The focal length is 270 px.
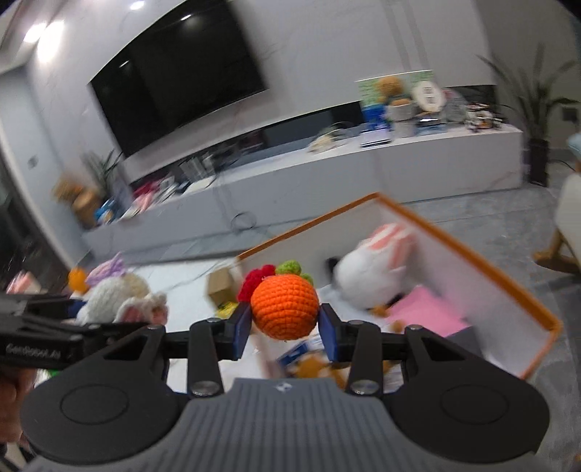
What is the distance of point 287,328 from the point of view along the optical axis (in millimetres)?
121

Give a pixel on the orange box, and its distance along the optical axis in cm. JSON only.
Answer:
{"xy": [472, 261], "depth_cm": 21.9}

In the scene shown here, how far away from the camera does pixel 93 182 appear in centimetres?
201.9

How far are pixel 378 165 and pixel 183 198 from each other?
1.129 metres

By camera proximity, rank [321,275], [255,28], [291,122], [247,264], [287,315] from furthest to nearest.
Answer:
[291,122]
[255,28]
[321,275]
[247,264]
[287,315]

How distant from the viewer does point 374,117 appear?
1253mm

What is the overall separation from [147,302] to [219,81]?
1431mm

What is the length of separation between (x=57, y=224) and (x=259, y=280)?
309.4 cm

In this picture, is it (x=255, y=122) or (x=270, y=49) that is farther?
(x=255, y=122)

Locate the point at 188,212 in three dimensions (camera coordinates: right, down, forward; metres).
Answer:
(-0.620, -0.201, 1.638)

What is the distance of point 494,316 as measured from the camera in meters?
0.205

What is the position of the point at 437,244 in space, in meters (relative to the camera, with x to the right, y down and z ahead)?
(0.168, -0.001, 0.270)

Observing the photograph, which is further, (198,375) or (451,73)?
(451,73)

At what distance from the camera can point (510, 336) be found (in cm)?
18.5

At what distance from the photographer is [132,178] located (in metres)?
1.927

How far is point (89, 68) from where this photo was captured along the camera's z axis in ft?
4.454

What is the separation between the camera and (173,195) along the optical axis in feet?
5.483

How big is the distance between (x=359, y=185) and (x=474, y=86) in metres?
0.876
